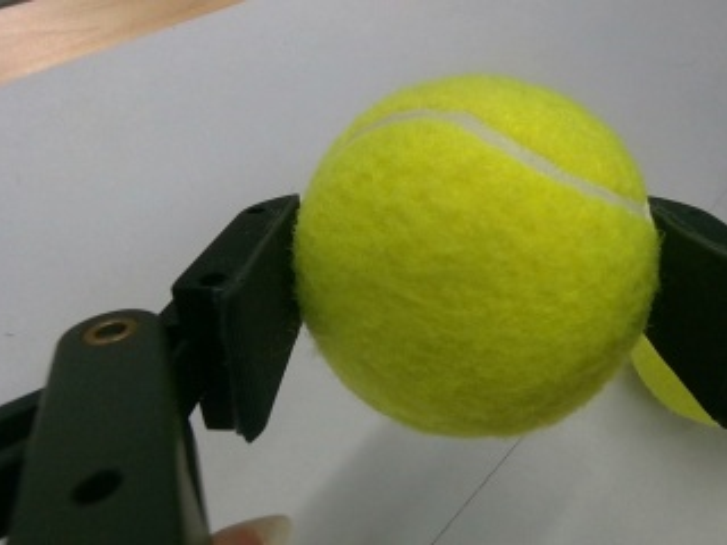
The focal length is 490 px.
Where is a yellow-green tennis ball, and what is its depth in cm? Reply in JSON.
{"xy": [478, 232], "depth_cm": 7.7}
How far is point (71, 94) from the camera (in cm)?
25.3
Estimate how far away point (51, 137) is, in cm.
23.6
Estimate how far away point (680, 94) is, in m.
0.336
